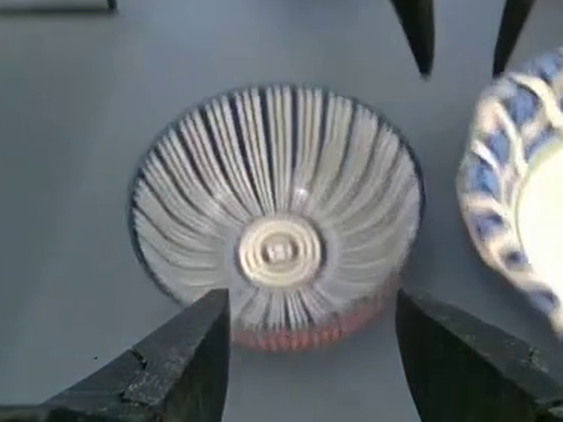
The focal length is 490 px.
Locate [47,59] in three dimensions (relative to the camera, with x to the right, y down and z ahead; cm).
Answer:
(-17.7, -11.5, 36.3)

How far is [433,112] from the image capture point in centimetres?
30.0

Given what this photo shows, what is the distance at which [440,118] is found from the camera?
0.296 m

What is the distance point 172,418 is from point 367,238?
0.185 m

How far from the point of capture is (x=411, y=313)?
0.316ft

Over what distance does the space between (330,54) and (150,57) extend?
0.130 meters

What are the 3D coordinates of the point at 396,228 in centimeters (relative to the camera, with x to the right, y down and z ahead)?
(5.2, 0.8, 22.0)

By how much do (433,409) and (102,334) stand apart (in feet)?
0.638

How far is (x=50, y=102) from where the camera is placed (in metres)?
0.336

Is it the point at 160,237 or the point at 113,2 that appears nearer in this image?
the point at 160,237

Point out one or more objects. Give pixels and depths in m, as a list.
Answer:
- bowl [273,222]: 0.257 m

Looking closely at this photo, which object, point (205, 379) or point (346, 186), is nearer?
point (205, 379)

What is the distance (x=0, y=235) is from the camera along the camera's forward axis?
0.906 ft

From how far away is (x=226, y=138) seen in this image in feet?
0.788

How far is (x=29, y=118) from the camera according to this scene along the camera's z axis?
0.329 m

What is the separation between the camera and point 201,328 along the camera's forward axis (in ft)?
0.270

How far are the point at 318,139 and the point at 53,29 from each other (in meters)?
0.271

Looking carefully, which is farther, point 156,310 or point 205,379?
point 156,310
